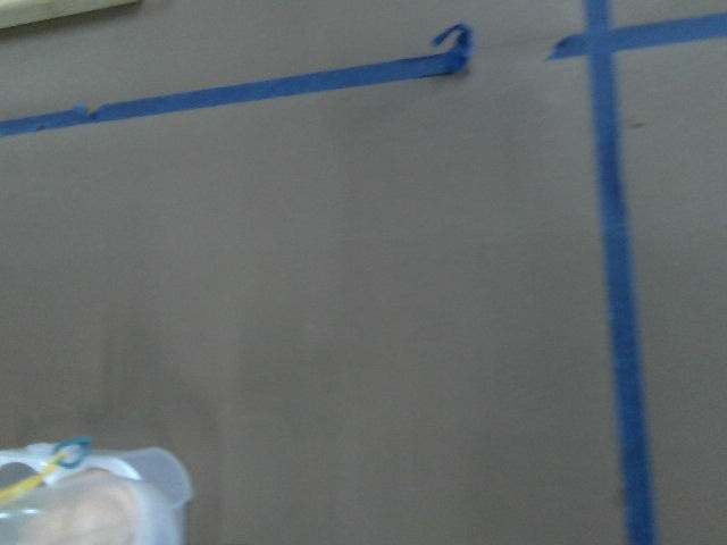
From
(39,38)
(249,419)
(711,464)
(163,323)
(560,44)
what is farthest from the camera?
(39,38)

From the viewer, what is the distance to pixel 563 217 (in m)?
0.212

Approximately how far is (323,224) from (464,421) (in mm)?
107

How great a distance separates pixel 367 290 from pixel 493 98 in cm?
10.0

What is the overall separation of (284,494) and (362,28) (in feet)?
0.715

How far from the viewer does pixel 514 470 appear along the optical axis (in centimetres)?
20.6

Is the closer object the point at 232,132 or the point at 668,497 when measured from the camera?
the point at 668,497

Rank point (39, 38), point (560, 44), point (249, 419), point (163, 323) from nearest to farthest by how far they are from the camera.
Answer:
point (560, 44) → point (249, 419) → point (163, 323) → point (39, 38)

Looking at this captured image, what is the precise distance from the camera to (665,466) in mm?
191

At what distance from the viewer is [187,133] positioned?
273mm

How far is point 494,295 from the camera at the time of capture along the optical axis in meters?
0.217

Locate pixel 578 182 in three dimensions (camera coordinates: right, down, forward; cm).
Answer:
(8.6, -3.6, 21.2)

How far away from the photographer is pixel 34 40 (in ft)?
1.034

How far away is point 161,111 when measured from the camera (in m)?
0.280

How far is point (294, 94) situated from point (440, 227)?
99 mm

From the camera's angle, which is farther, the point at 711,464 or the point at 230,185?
the point at 230,185

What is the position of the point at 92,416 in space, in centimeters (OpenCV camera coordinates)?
(-14.0, 7.5, 26.9)

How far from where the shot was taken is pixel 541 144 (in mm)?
219

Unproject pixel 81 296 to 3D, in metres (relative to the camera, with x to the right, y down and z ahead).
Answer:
(-0.152, 0.014, 0.281)

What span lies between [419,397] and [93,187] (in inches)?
8.22

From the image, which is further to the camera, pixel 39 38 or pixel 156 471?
pixel 39 38

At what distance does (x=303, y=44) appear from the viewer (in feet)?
0.848

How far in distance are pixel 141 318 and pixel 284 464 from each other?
0.105m
